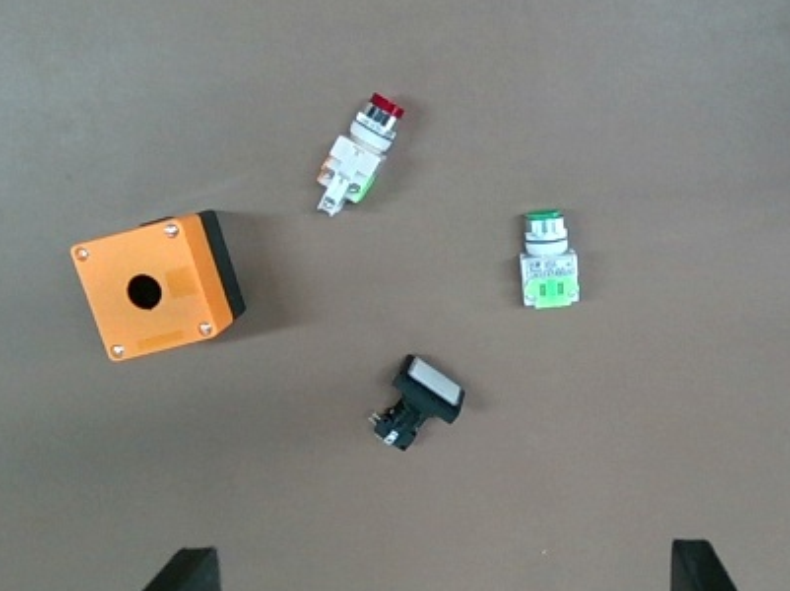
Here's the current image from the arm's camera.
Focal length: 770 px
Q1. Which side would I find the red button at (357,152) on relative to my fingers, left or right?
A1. Left

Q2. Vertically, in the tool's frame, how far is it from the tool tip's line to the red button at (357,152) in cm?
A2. 11.0 cm up

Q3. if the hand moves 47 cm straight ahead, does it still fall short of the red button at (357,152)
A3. Nope

